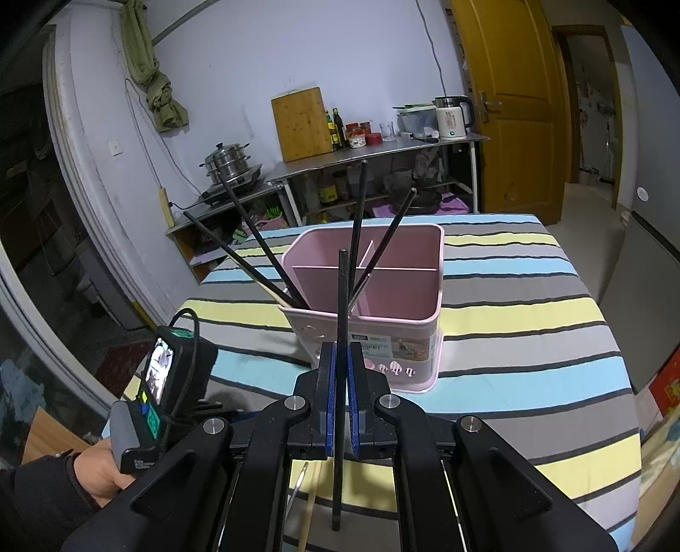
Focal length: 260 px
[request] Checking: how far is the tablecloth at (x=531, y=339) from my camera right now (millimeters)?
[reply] 238 millimeters
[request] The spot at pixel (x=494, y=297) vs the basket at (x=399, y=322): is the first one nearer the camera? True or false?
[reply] false
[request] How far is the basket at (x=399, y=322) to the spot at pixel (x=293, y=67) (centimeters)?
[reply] 169.5 centimeters
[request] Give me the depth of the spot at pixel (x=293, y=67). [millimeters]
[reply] 1164 millimeters
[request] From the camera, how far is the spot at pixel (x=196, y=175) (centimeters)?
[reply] 149.4 centimeters
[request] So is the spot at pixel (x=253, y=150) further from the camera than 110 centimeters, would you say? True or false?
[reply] true
